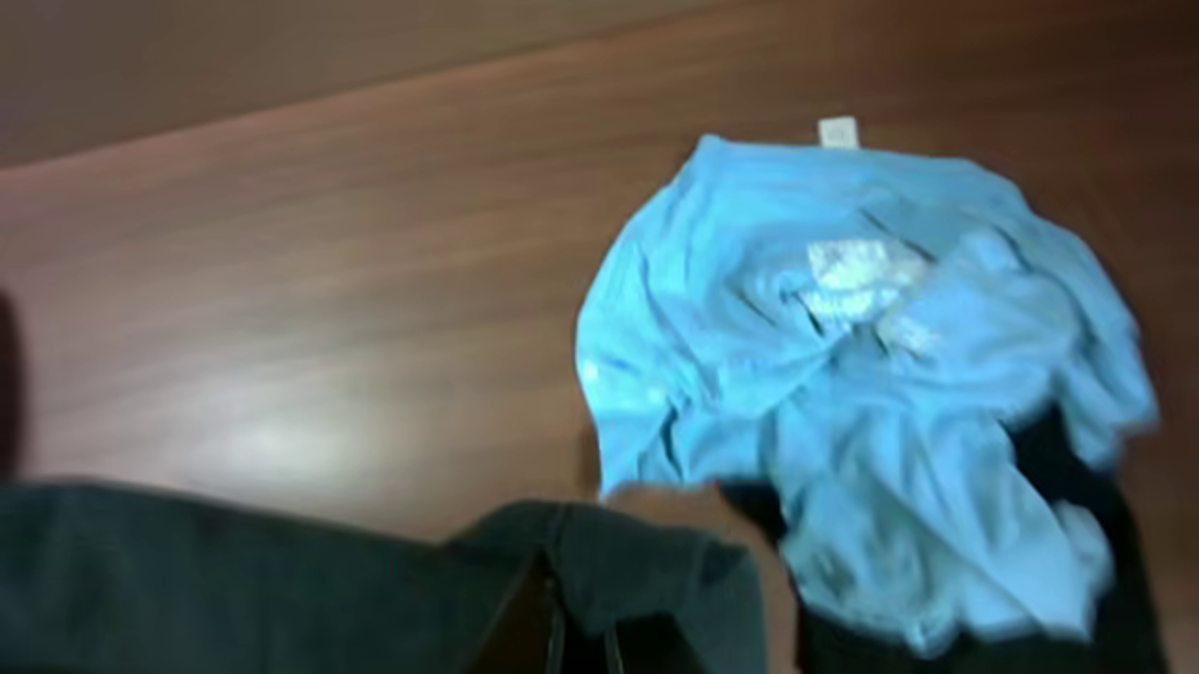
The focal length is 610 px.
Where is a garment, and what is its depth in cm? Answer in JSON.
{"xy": [847, 311], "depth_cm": 36.6}
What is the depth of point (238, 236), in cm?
51.2
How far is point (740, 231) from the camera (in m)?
0.451
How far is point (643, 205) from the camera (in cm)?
47.6
